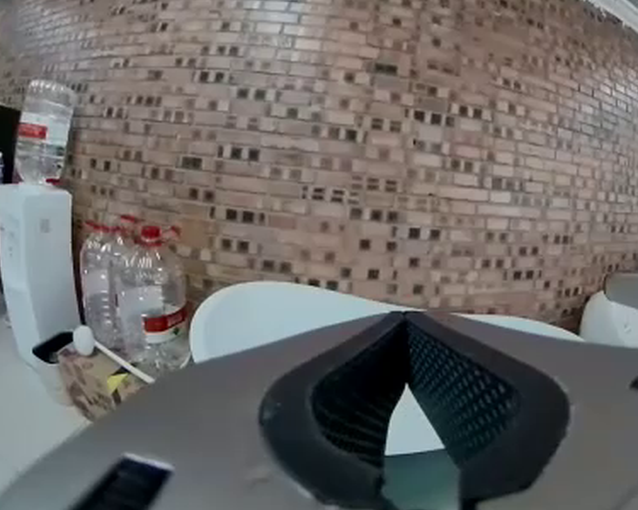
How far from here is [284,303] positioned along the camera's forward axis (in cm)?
98.3

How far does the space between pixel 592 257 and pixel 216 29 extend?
2.25 metres

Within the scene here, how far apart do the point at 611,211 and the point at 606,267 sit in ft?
1.14

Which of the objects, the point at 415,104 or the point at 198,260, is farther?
the point at 198,260

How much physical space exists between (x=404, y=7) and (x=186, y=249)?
1.42m

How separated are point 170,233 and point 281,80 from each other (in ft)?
2.39

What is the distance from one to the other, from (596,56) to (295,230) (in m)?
1.94

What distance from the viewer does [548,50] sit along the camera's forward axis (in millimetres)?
664

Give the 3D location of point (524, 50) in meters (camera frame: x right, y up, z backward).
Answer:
(0.945, 0.947, -0.693)

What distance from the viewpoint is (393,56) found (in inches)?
31.91

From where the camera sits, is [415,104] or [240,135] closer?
[415,104]

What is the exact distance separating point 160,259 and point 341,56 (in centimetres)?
102.0

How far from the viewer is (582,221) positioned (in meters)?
0.90

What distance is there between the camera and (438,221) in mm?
981

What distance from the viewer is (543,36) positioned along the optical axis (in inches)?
25.38

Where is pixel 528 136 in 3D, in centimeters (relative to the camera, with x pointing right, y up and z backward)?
(93.9, 50.0, -82.3)

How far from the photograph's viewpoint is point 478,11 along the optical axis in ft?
2.21

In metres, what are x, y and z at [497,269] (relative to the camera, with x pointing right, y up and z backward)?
(0.794, -0.108, -1.010)

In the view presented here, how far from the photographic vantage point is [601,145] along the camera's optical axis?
29.94 inches

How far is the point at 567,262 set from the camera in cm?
96.5

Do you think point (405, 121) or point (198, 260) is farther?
point (198, 260)
